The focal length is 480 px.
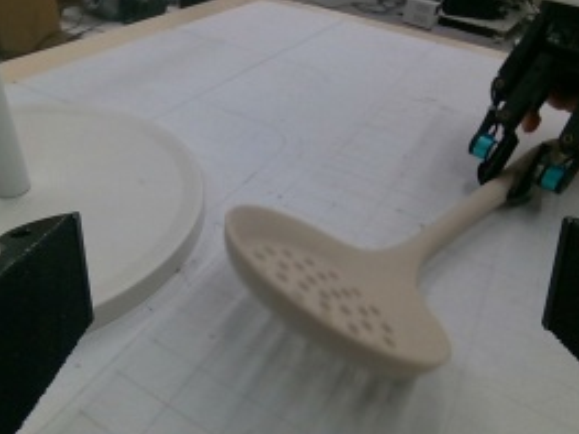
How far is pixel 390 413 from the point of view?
0.19 m

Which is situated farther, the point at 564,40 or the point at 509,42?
the point at 509,42

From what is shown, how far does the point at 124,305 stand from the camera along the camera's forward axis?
8.03 inches

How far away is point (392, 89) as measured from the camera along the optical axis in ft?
1.53

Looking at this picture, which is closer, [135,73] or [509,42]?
[135,73]

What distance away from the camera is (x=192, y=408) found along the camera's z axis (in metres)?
0.17

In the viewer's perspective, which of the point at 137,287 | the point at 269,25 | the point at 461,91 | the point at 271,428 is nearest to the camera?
the point at 271,428

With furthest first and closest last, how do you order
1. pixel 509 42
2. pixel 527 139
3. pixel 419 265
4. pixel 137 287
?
1. pixel 509 42
2. pixel 527 139
3. pixel 419 265
4. pixel 137 287

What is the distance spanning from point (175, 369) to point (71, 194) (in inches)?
4.72

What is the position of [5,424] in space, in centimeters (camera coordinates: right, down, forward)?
(-3.9, 2.9, 6.5)

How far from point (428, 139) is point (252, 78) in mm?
172

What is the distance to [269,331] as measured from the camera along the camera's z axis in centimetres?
21.0

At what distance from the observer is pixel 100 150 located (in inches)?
11.48

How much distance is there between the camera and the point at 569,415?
0.20 metres

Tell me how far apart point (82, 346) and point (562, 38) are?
31.6 centimetres

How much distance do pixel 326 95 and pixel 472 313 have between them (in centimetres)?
25.9

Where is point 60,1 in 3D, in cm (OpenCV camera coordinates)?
(-114.4, -107.9, 229.0)

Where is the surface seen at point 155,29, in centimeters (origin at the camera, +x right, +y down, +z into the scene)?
(-15.6, -21.7, 53.9)

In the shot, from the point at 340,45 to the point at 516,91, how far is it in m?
0.29

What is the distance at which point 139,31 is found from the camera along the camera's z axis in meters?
0.53

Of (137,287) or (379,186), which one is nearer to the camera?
(137,287)

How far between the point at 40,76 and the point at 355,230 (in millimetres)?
308

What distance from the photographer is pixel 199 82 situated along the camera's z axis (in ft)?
1.40
